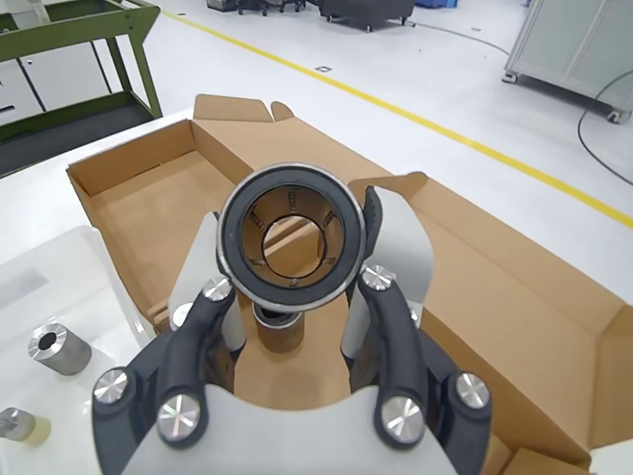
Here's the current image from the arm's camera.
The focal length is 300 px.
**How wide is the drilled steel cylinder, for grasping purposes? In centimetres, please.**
About 4.3 centimetres.

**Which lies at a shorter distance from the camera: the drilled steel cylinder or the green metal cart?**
It looks like the drilled steel cylinder is nearer.

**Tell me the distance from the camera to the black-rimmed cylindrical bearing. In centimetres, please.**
About 35.6 centimetres from the camera.

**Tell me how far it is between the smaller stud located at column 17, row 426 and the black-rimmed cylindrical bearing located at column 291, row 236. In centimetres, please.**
Looks like 31.0 centimetres.

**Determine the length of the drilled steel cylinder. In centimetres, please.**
It measures roughly 6.3 centimetres.

